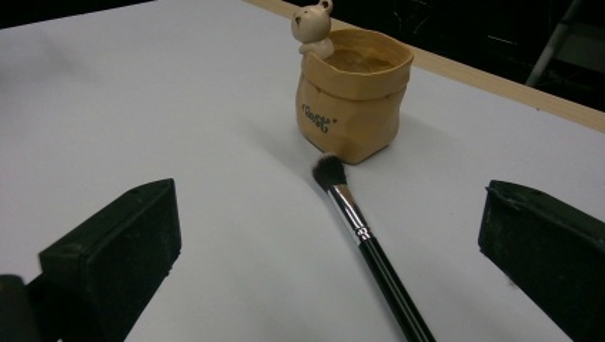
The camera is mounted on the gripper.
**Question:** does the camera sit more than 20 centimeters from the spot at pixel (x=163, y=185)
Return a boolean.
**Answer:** False

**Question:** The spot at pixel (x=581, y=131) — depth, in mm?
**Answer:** 266 millimeters.

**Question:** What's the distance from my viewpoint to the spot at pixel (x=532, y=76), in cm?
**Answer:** 133.1 centimeters.

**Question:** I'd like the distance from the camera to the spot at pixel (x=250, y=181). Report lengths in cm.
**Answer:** 22.9 centimeters.

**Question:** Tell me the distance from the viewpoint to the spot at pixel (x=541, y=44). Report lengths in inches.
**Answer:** 63.0 inches.

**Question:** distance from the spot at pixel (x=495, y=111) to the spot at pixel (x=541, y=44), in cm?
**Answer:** 178.8 centimeters.

